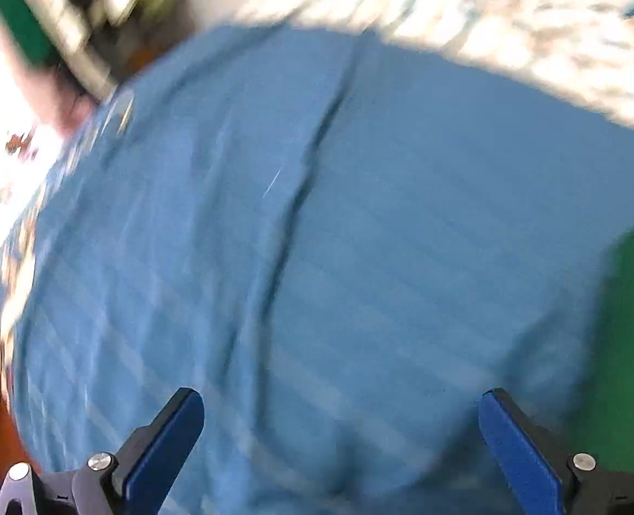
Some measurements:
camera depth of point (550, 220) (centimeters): 26.2
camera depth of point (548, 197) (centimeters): 27.6
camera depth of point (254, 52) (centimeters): 53.2
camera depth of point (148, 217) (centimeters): 35.1
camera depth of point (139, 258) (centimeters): 32.1
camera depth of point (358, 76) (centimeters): 43.0
